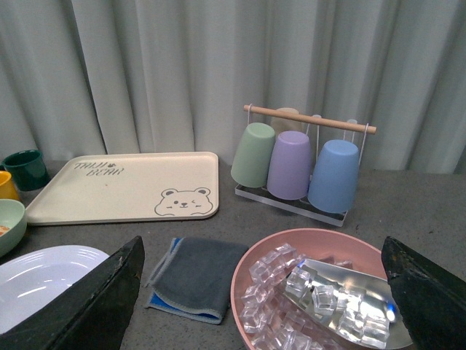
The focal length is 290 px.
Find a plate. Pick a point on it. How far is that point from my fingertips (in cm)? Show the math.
Where the fingertips would meet: at (256, 243), depth ≈ 10.0 cm
Plate: at (144, 186), depth ≈ 64.8 cm
Forward = object depth - fingertip depth = 64.8 - 10.0 = 54.8 cm
Right of the fingertips ≈ -20.6 cm
Down from the fingertips ≈ -0.5 cm
Distance = √(forward² + right² + down²) = √(54.8² + (-20.6)² + (-0.5)²) = 58.5 cm
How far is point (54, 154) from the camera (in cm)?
77.4
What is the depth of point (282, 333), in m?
0.302
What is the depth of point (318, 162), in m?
0.481
